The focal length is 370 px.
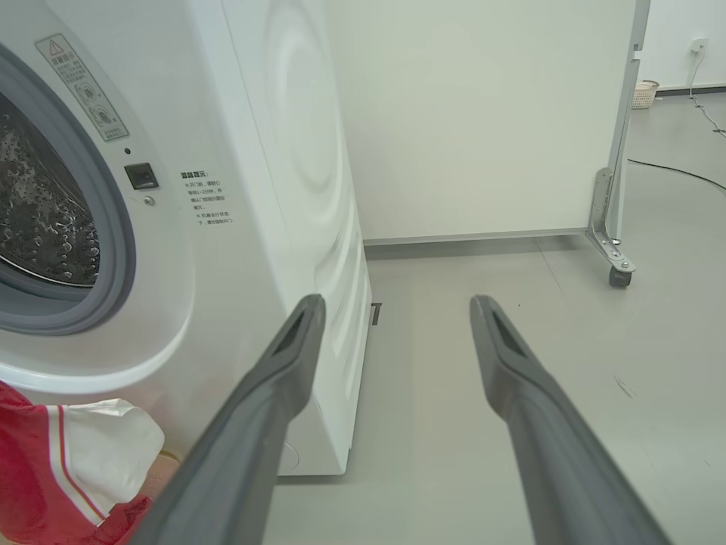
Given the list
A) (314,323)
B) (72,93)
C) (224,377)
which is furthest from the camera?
(224,377)

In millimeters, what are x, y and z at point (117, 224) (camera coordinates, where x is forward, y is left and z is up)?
(354, 227, 44)

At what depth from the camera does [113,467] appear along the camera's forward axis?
37.6 centimetres

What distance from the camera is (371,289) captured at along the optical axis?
993 mm

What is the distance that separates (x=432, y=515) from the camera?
0.480 m

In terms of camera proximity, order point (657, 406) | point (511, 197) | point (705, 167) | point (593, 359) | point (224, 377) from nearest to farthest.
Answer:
point (224, 377) → point (657, 406) → point (593, 359) → point (511, 197) → point (705, 167)

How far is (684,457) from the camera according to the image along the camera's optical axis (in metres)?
0.484

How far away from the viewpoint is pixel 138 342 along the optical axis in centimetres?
43.3

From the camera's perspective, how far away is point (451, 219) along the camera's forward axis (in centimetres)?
95.6

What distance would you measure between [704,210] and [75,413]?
5.243ft

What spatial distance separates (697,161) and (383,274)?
148.5 cm

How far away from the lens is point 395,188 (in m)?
0.928

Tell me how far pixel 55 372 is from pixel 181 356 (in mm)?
203

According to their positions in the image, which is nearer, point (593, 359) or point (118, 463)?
point (118, 463)

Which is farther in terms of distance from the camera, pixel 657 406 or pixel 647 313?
pixel 647 313

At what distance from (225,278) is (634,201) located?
139.8cm

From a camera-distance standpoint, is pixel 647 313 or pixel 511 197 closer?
pixel 647 313

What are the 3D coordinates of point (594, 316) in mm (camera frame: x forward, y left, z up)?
(770, -501, -93)

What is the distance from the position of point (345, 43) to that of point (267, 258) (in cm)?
64.0

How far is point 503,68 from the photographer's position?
0.781 meters

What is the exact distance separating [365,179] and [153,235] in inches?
24.87

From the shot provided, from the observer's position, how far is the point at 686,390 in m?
0.579

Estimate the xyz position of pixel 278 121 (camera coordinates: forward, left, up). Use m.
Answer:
(0.387, 0.085, 0.152)
